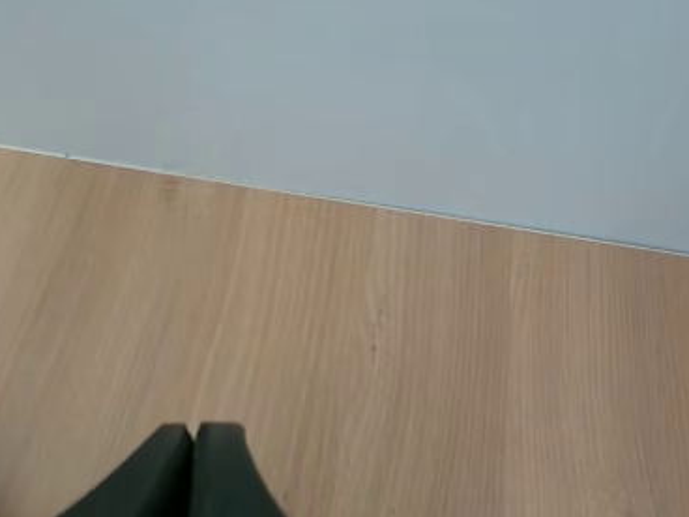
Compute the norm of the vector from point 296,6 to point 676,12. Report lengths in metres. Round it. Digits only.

0.16

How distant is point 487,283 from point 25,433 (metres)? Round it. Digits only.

0.27

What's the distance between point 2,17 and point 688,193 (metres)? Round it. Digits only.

0.38

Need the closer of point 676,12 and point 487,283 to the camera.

point 676,12

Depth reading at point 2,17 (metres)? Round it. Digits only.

0.36

